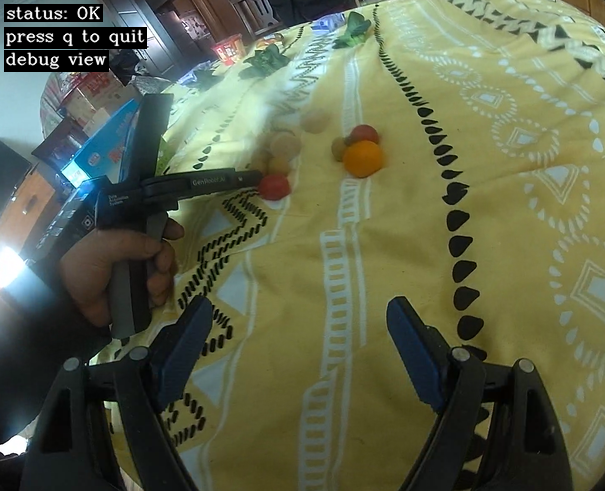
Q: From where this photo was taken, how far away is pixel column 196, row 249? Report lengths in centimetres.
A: 25.1 cm
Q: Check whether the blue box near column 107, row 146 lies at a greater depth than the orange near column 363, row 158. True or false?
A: True
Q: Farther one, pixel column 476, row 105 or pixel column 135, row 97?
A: Pixel column 135, row 97
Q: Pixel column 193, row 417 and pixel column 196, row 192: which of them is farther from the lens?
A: Pixel column 196, row 192
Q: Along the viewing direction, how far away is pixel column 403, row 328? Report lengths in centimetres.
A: 9.4 cm
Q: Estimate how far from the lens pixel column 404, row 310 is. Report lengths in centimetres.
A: 9.8 cm
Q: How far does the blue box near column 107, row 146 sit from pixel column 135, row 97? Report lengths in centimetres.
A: 180.2 cm
